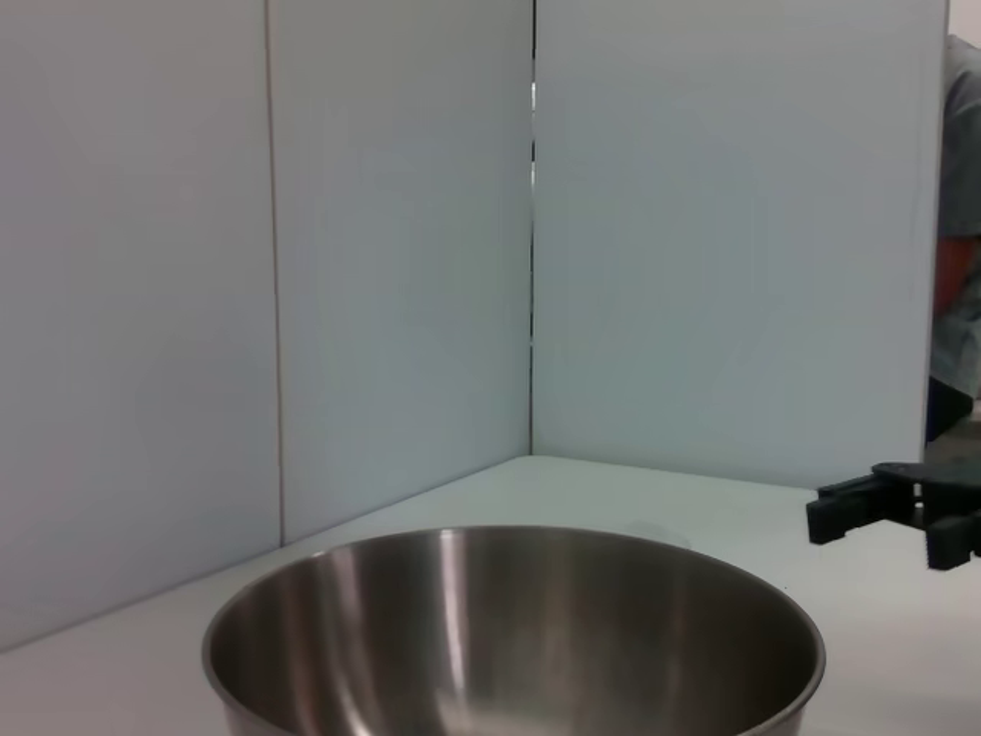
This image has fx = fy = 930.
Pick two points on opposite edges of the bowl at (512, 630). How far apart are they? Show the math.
Physical span ≈ 21.8 cm
Edges: (207, 630), (817, 630)
Apparent span = 817 - 207 = 610 px
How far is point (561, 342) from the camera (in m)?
1.019
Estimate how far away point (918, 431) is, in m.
0.851
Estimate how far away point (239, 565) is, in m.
0.668
